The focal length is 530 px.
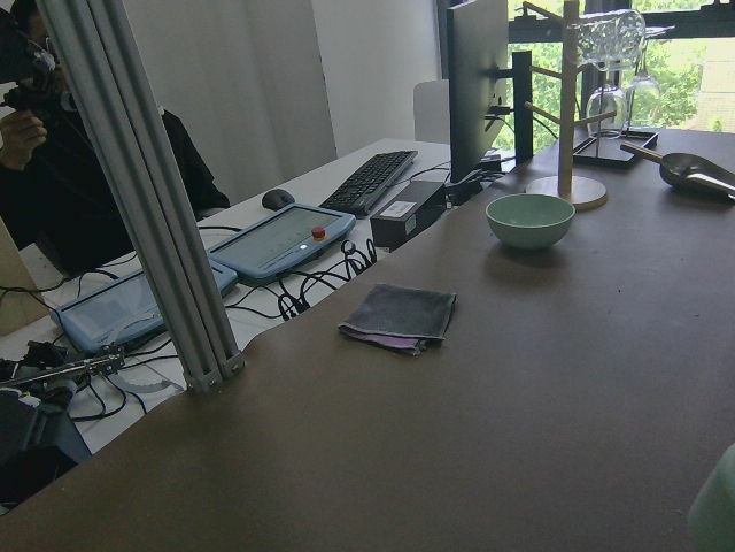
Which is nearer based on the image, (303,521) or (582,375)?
(303,521)

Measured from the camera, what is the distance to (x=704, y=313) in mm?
739

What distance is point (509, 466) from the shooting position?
53.0cm

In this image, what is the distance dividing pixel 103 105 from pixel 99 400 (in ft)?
1.704

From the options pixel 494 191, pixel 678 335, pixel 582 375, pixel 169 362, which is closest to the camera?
pixel 582 375

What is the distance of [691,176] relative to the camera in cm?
115.2

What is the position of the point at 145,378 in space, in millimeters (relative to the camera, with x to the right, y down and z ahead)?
(-370, 166, 887)

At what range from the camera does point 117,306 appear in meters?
1.075

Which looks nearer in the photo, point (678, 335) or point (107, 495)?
point (107, 495)

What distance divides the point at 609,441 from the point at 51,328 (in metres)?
1.031

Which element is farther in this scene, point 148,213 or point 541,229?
point 541,229

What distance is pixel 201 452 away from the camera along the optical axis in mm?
594

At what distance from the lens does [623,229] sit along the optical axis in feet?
3.379

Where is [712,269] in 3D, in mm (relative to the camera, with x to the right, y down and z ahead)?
(549, -15, 850)

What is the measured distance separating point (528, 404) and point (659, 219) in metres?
0.651

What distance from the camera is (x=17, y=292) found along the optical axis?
1075mm

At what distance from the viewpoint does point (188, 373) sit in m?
0.667

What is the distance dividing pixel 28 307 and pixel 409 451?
0.918 meters

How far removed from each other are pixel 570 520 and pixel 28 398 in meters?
0.724

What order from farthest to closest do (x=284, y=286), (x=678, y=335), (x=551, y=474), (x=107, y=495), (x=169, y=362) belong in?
1. (x=284, y=286)
2. (x=169, y=362)
3. (x=678, y=335)
4. (x=107, y=495)
5. (x=551, y=474)

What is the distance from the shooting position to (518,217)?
42.27 inches

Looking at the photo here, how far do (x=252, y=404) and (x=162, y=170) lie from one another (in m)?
0.295

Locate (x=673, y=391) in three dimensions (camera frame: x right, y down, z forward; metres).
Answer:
(0.345, 0.127, 0.602)
